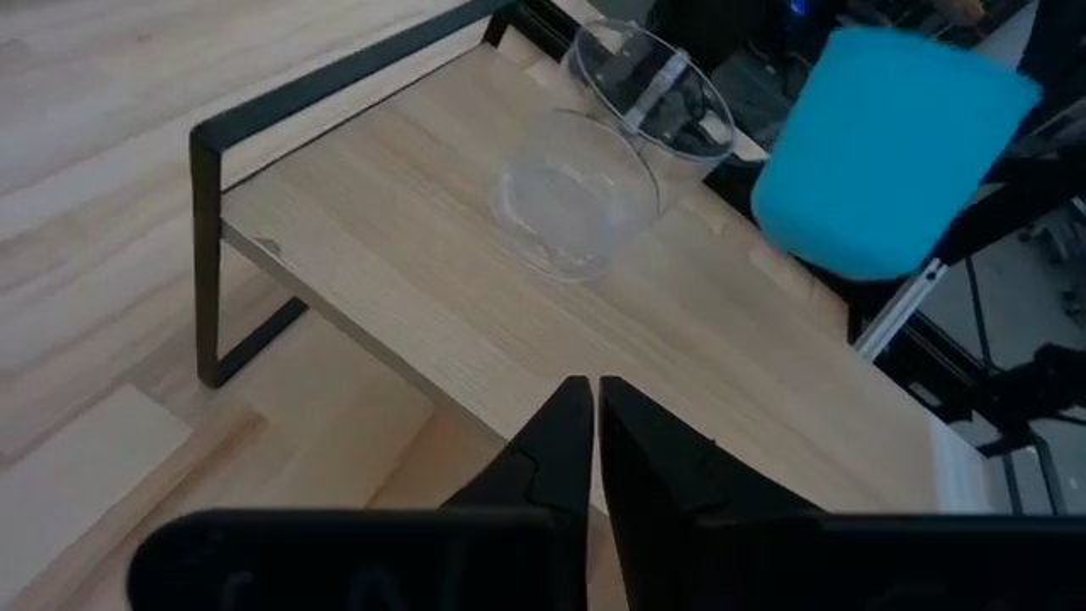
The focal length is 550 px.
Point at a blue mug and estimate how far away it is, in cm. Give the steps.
Pixel: (891, 155)
Opposite edges: (792, 107), (971, 196)
Size in pixels = sqrt((971 - 792)**2 + (196 - 107)**2) = 200 px
True size ~ 8.2 cm
Distance from the camera = focal length * true size / size in pixels = 550 * 8.2 / 200 = 22.6 cm
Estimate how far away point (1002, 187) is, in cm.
53.6
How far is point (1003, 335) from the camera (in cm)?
281.4
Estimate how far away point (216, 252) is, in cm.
19.4
